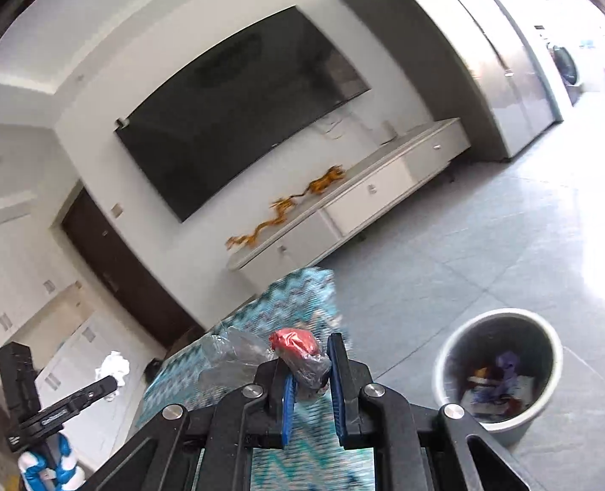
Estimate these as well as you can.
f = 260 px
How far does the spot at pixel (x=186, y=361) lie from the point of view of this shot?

60.8 cm.

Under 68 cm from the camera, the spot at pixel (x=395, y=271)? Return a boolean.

False

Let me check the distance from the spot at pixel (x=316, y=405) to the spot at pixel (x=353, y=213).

134.0 cm.

